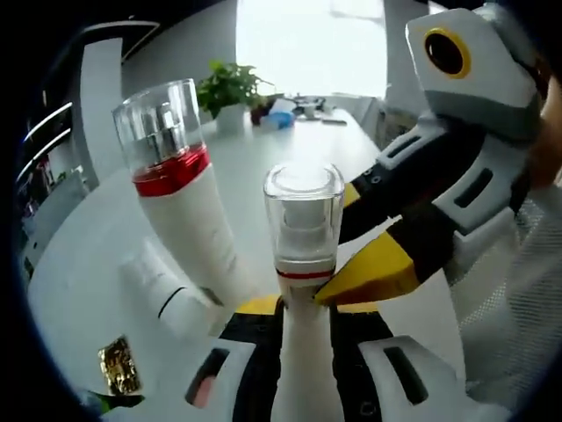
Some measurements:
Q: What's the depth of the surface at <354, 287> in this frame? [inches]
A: 2.7
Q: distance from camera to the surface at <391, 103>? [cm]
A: 159.8
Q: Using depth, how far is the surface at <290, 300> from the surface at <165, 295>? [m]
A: 0.133
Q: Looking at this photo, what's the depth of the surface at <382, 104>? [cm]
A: 158.5
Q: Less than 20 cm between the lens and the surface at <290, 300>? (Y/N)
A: Y
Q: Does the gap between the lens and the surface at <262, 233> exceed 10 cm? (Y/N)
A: Y
